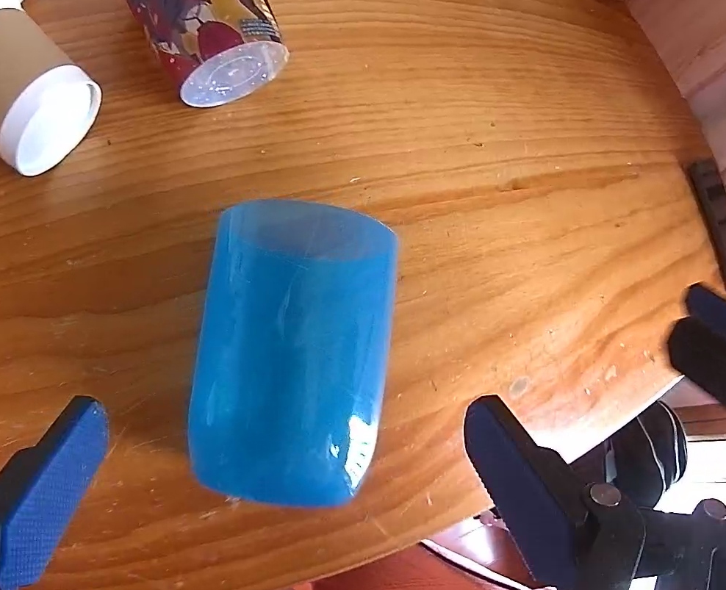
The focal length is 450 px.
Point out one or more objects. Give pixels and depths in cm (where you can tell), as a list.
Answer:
- table (428, 134): 24.7 cm
- blue cup (291, 355)

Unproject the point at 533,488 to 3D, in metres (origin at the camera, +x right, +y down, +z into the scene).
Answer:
(0.036, 0.040, 0.083)

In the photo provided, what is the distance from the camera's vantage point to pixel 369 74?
239mm

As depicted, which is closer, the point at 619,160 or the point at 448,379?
the point at 448,379

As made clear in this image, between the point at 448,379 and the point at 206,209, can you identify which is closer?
the point at 206,209

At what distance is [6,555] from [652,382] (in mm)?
373

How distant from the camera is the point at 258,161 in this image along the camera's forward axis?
205 mm

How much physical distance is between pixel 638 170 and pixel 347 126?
27.5cm

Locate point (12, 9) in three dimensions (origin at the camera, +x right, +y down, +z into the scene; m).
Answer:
(-0.147, -0.126, 0.123)

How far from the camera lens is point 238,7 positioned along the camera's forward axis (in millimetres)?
159

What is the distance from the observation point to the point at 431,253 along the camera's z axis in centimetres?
23.2

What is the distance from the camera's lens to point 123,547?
0.499 feet

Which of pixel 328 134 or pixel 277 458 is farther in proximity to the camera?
pixel 328 134

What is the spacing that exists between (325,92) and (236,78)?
0.056 meters

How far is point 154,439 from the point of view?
167mm

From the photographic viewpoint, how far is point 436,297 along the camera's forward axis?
22.8 centimetres

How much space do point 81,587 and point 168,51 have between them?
24.5cm

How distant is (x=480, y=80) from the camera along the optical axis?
27.5 centimetres
